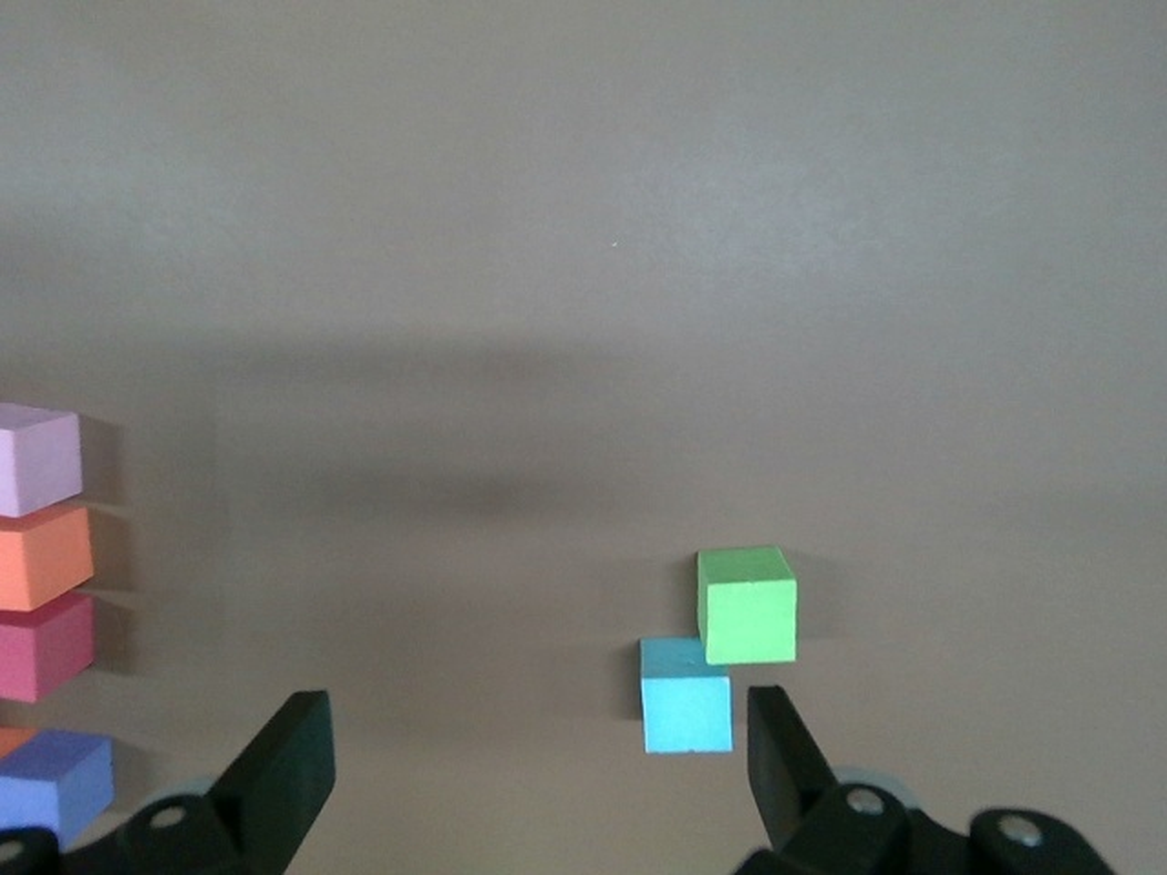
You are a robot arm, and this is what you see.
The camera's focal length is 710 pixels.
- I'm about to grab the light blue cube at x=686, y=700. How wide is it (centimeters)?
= 6
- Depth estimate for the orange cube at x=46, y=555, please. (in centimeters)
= 51
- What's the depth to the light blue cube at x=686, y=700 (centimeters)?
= 49
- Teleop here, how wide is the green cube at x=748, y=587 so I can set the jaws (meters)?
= 0.06
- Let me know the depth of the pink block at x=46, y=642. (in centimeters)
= 52
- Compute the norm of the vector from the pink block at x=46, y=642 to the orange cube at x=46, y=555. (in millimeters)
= 69
